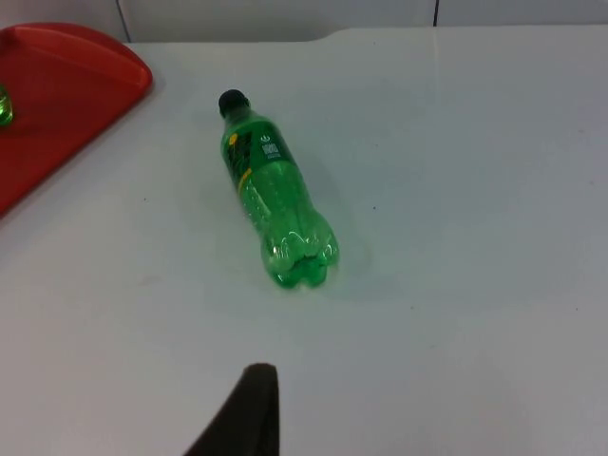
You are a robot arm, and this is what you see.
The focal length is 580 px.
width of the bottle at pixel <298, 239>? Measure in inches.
It's about 2.2 in across.
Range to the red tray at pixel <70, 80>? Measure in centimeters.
67.8 cm, roughly.
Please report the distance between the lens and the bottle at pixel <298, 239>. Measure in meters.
The bottle at pixel <298, 239> sits about 0.449 m away.
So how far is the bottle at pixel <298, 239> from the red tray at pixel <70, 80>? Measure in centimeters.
approx 39.8 cm
